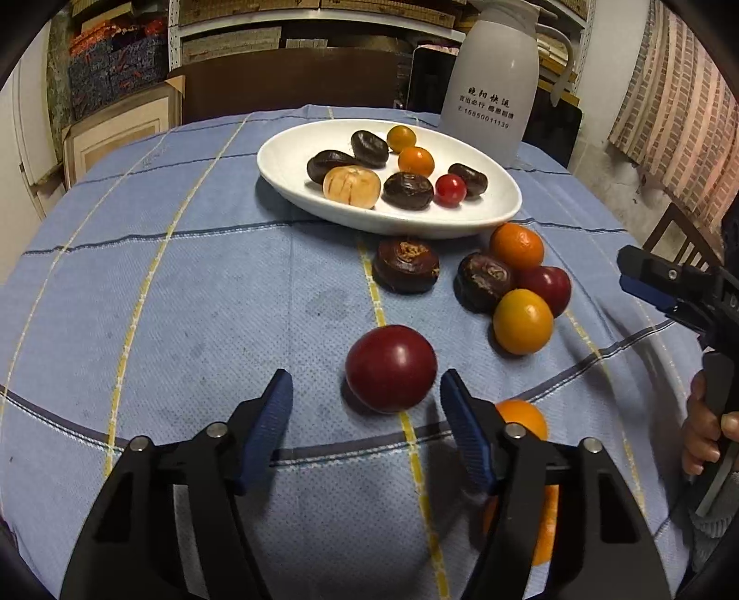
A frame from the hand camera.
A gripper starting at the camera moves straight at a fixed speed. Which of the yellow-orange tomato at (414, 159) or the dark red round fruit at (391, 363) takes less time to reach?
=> The dark red round fruit.
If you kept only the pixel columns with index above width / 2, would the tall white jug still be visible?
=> Yes.
